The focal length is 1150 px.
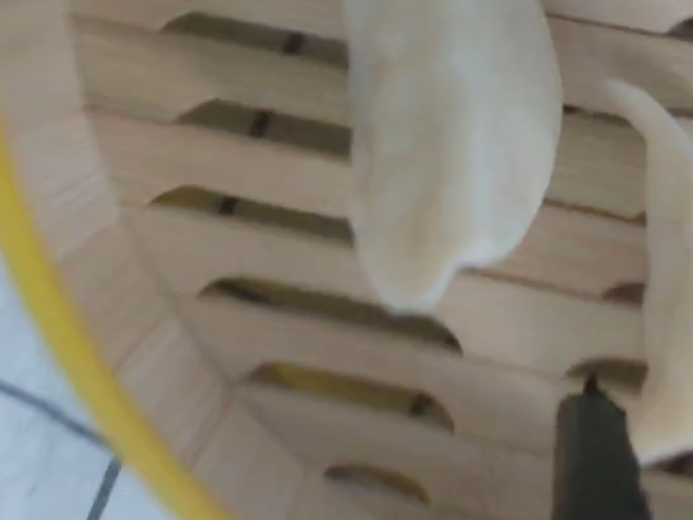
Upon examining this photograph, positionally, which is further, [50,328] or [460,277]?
[460,277]

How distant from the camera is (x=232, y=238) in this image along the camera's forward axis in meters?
0.188

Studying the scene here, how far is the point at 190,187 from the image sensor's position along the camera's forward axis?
187 mm

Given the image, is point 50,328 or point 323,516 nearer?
point 50,328

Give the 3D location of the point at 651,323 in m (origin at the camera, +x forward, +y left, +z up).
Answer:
(0.178, -0.047, -0.010)

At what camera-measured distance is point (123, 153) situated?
7.24 inches

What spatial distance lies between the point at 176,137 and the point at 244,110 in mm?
12

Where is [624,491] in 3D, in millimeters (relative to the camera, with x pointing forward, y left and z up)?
(94, -22, -19)

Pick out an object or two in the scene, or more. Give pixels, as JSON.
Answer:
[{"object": "cream dumplings", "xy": [449, 96]}]

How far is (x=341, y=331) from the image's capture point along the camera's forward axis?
19.1 cm

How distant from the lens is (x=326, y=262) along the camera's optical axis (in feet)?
0.617

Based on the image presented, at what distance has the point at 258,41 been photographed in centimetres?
17.9

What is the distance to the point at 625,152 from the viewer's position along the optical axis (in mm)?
176

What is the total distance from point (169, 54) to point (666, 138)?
0.253 ft

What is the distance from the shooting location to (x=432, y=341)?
192 millimetres

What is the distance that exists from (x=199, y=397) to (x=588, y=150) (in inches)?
2.85

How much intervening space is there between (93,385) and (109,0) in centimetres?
5.9

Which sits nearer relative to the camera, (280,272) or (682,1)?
(682,1)
